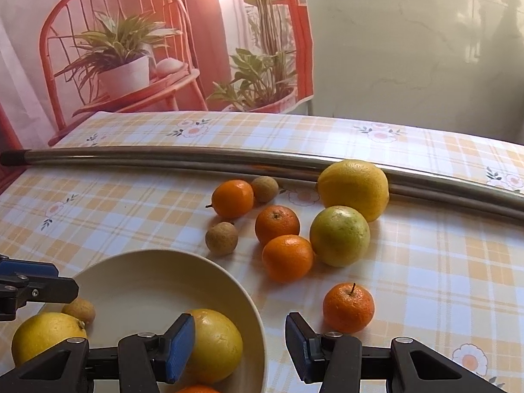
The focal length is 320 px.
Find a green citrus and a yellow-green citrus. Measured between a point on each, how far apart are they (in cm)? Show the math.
Green citrus: pixel (338, 236), depth ≈ 22.9 cm
Yellow-green citrus: pixel (213, 344), depth ≈ 18.0 cm
Difference in the image plane ≈ 10.8 cm
Depth difference = 22.9 - 18.0 = 4.9 cm
Straight-line distance = sqrt(difference in the image plane^2 + depth difference^2) = sqrt(10.8^2 + 4.9^2) = 11.9 cm
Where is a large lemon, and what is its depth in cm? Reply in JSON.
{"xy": [354, 188], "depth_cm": 25.0}
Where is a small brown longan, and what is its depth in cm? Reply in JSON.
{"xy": [79, 310], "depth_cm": 23.1}
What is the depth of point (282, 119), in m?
0.450
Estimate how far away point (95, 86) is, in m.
0.681
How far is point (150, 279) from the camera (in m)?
0.261
